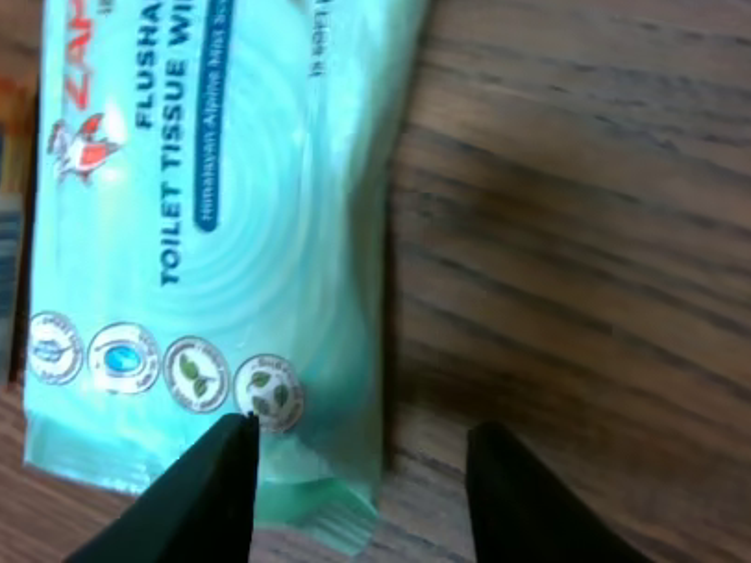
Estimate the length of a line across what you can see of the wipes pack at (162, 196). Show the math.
Actual span ≈ 6.7 cm
Endpoints: (37, 181), (384, 223)
Span in the image = √((384 - 37)² + (223 - 181)²) = 350 px
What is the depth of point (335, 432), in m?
0.11
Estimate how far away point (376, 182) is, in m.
0.11
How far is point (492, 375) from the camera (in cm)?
11.8
